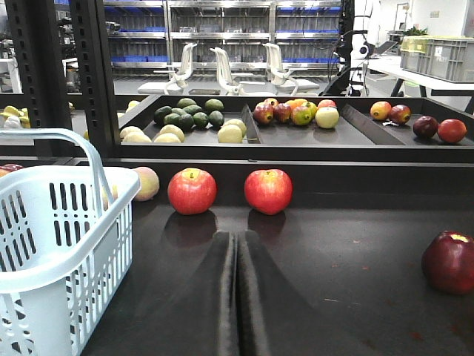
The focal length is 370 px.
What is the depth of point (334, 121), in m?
1.319
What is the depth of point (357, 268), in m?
0.573
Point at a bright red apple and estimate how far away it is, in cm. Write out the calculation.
Pixel: (192, 190)
Edges: (167, 191), (216, 191)
Size in the image = 216 − 167 = 49 px
True size ≈ 9.6 cm
Distance from the camera = focal length × true size ÷ size in the image = 370 × 9.6 ÷ 49 = 72.5 cm
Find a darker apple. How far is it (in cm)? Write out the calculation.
Pixel: (449, 261)
Edges: (447, 231), (447, 293)
Size in the image = 293 − 231 = 62 px
True size ≈ 8.3 cm
Distance from the camera = focal length × true size ÷ size in the image = 370 × 8.3 ÷ 62 = 49.5 cm
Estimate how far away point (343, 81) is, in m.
2.346
